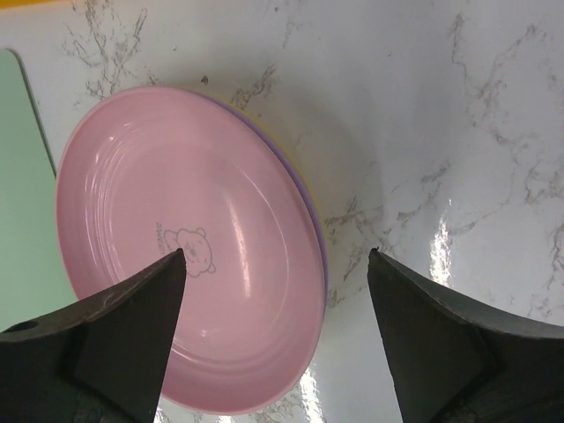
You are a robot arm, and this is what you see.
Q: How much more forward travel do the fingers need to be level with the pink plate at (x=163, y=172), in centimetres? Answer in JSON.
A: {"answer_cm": 8.5}
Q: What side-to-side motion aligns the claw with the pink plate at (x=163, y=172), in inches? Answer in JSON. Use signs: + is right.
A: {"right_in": -2.9}
